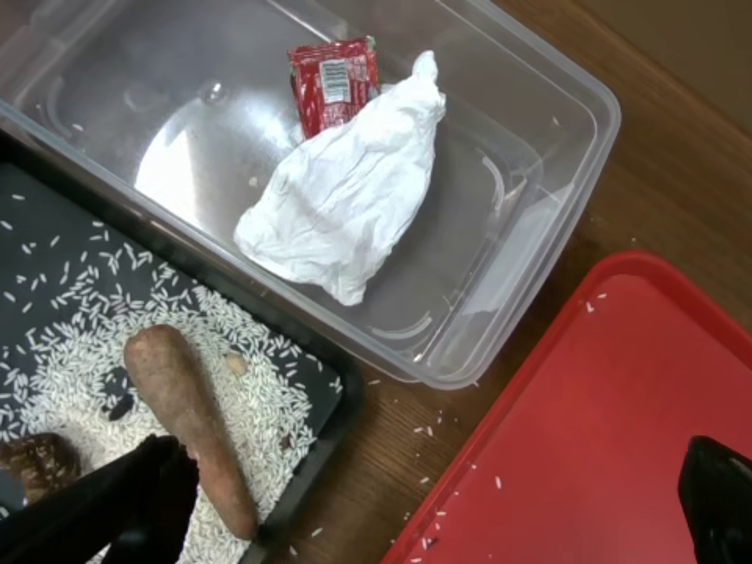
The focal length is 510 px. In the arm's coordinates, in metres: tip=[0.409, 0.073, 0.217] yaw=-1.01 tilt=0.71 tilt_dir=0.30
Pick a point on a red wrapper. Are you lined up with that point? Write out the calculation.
Red wrapper: at (332, 86)
Where the gripper would land if lowered vertically: (356, 418)
Gap right in the image ≈ -0.025 m
Gap up in the image ≈ 0.200 m
Image right, in the arm's axes = (cos(yaw), sin(yaw)) = (cos(-1.01), sin(-1.01)) = (0.532, -0.847)
Image up, in the arm's axes = (-sin(yaw), cos(yaw)) = (0.847, 0.532)
Move = gap right × image right + gap up × image up = -0.025 × (0.532, -0.847) + 0.200 × (0.847, 0.532) = (0.156, 0.128) m
Target = tip + move = (0.409, 0.073) + (0.156, 0.128) = (0.565, 0.201) m
Length of the move = √(0.156² + 0.128²) = 0.202 m
Lined up (within 0.02 m)? 0.202 ≥ 0.02, so no
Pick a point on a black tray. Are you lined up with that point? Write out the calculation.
Black tray: at (328, 411)
Where the gripper would land if lowered vertically: (356, 418)
Gap right in the image ≈ -0.017 m
Gap up in the image ≈ 0.003 m
Image right, in the arm's axes = (cos(yaw), sin(yaw)) = (cos(-1.01), sin(-1.01)) = (0.532, -0.847)
Image up, in the arm's axes = (-sin(yaw), cos(yaw)) = (0.847, 0.532)
Move = gap right × image right + gap up × image up = -0.017 × (0.532, -0.847) + 0.003 × (0.847, 0.532) = (-0.007, 0.016) m
Target = tip + move = (0.409, 0.073) + (-0.007, 0.016) = (0.402, 0.089) m
Length of the move = √((-0.007)² + 0.016²) = 0.017 m
Lined up (within 0.02 m)? 0.017 < 0.02, so yes
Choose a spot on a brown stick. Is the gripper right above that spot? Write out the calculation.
Brown stick: at (187, 415)
Where the gripper would land if lowered vertically: (356, 418)
Gap right in the image ≈ -0.090 m
Gap up in the image ≈ 0.002 m
Image right, in the arm's axes = (cos(yaw), sin(yaw)) = (cos(-1.01), sin(-1.01)) = (0.532, -0.847)
Image up, in the arm's axes = (-sin(yaw), cos(yaw)) = (0.847, 0.532)
Move = gap right × image right + gap up × image up = -0.090 × (0.532, -0.847) + 0.002 × (0.847, 0.532) = (-0.046, 0.077) m
Target = tip + move = (0.409, 0.073) + (-0.046, 0.077) = (0.363, 0.150) m
Length of the move = √((-0.046)² + 0.077²) = 0.090 m
Lined up (within 0.02 m)? 0.090 ≥ 0.02, so no
